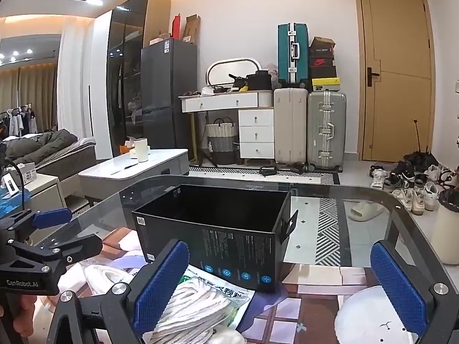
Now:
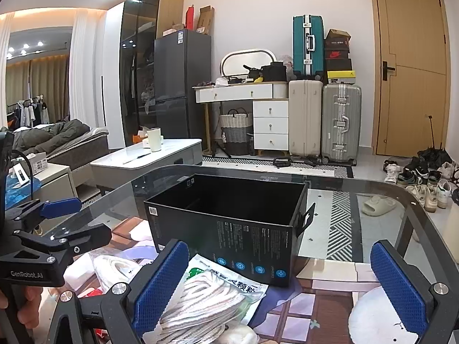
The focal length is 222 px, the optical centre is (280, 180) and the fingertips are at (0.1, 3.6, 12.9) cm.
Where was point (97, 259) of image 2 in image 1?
[88, 269]
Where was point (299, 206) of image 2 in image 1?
[281, 213]
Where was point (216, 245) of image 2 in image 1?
[202, 253]
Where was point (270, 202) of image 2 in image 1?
[254, 210]
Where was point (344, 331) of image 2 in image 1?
[331, 334]
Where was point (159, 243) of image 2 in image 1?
[148, 253]
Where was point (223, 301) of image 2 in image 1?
[210, 305]
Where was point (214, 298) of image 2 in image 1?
[201, 303]
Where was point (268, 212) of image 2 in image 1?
[252, 219]
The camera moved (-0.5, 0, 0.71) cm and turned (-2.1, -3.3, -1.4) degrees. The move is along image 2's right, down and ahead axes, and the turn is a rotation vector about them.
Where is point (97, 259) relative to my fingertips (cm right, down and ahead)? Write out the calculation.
Same point in image 1: (88, 269)
Lens distortion: too large to triangulate
Estimated depth ≈ 16.4 cm
Right of the camera ≈ -19.4 cm
Down from the camera ≈ 8.4 cm
From the fingertips = (right, down, depth) - fingertips = (-19.4, 8.4, 16.4) - (0.1, 3.6, 12.9) = (-19.5, 4.8, 3.5) cm
If I closed now, would that point be between the fingertips? no
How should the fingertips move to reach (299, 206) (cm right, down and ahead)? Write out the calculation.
Same point in image 1: (281, 213)
Lens distortion: small
With the camera's turn undone = (281, 213) rotated by (2.1, 3.3, 1.4) degrees = (293, 205)
Shift in x = 293 - 299 = -6 px, too small to triangulate
Estimated depth ≈ 22.6 cm
Right of the camera = (x - centre x) · depth / focal length = (299 - 280) · 22.6 / 222 = 1.9 cm
Down from the camera = (y - centre y) · depth / focal length = (206 - 180) · 22.6 / 222 = 2.6 cm
From the fingertips = (right, down, depth) - fingertips = (1.9, 2.6, 22.6) - (0.1, 3.6, 12.9) = (1.8, -1.0, 9.7) cm
If I closed now, would that point be between the fingertips? no
